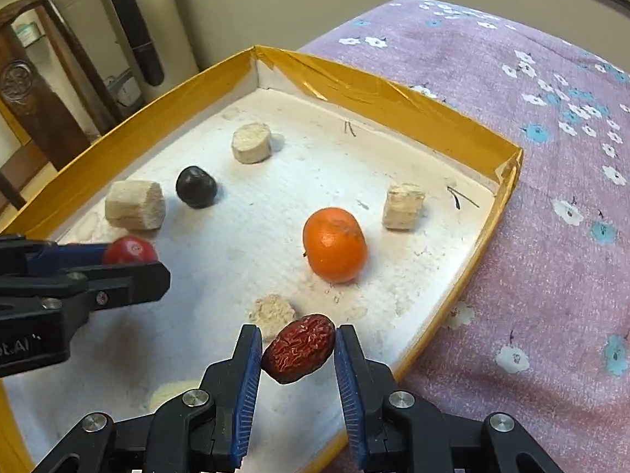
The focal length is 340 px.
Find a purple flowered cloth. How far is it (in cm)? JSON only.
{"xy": [541, 340], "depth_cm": 13.3}
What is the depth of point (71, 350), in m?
0.161
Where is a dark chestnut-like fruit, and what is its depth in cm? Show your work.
Location: (197, 187)
Edge pixels: (185, 203), (207, 173)
Span in the image = sqrt((207 - 185)^2 + (203 - 173)^2) = 37 px
Physical span: about 2.3 cm
Depth = focal length * physical span / span in the image = 340 * 2.3 / 37 = 21.1 cm
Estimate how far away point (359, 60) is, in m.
0.308
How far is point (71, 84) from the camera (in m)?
1.334
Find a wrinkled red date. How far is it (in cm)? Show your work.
Location: (301, 348)
Edge pixels: (272, 377), (329, 320)
Span in the image = sqrt((329 - 272)^2 + (377 - 320)^2) = 81 px
Physical span: about 2.9 cm
Depth = focal length * physical span / span in the image = 340 * 2.9 / 81 = 12.2 cm
